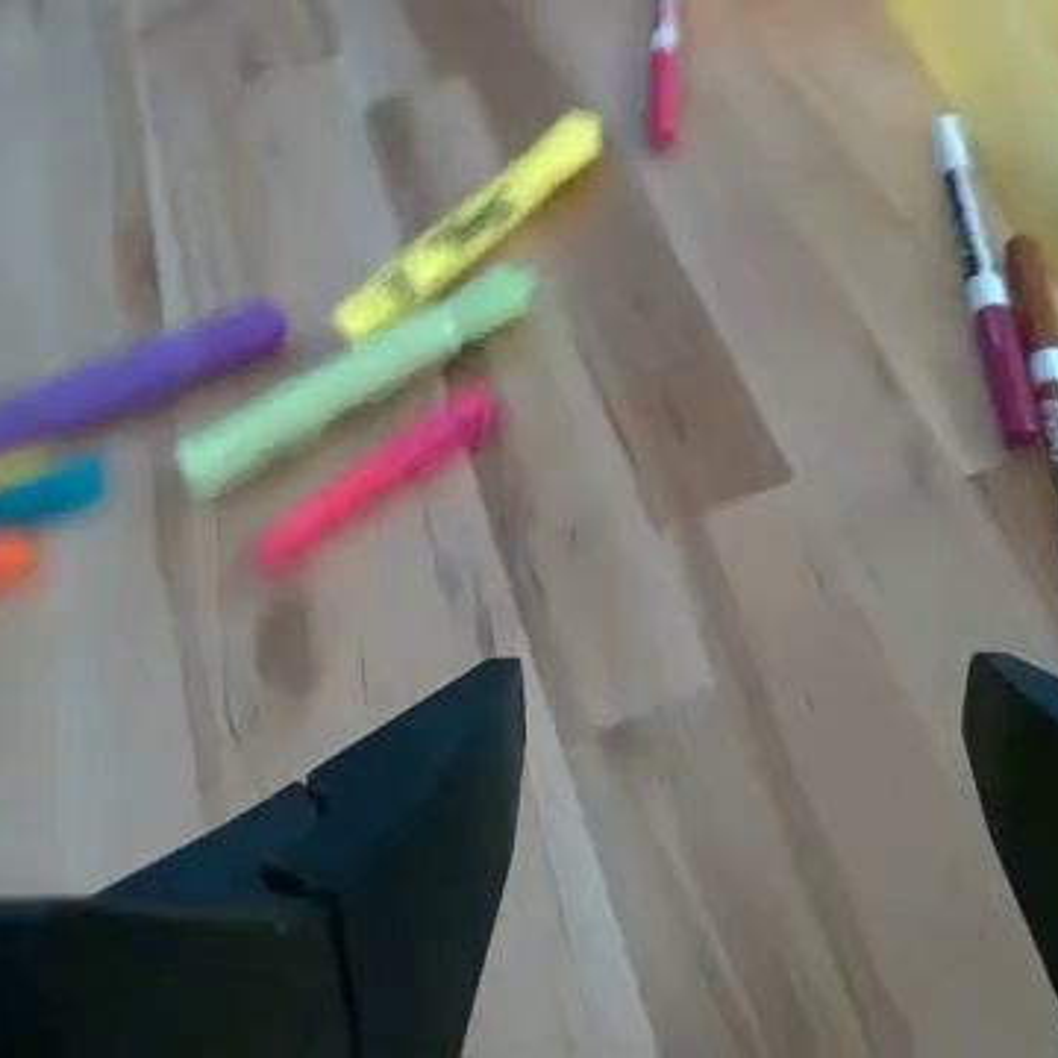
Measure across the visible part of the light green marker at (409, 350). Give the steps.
Actual span ≈ 12.2 cm
Edge pixels: (182, 476), (532, 283)
Apparent span = √((532 - 182)² + (476 - 283)²) = 400 px
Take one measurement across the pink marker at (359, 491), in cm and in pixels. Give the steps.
Actual span ≈ 8.5 cm
Edge pixels: (256, 561), (495, 401)
Apparent span = √((495 - 256)² + (561 - 401)²) = 288 px
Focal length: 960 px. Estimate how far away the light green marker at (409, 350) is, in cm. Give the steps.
Distance from the camera = focal length × actual span / apparent span = 960 × 12.2 / 400 = 29.3 cm
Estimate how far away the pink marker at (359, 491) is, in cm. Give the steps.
Distance from the camera = focal length × actual span / apparent span = 960 × 8.5 / 288 = 28.3 cm
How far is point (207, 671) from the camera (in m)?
0.266
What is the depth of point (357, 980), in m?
0.062
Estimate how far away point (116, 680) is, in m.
0.268
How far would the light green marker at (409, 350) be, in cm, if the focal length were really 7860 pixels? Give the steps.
Distance from the camera = focal length × actual span / apparent span = 7860 × 12.2 / 400 = 239.7 cm
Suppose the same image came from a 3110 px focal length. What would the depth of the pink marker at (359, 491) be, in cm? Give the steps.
Distance from the camera = focal length × actual span / apparent span = 3110 × 8.5 / 288 = 91.8 cm
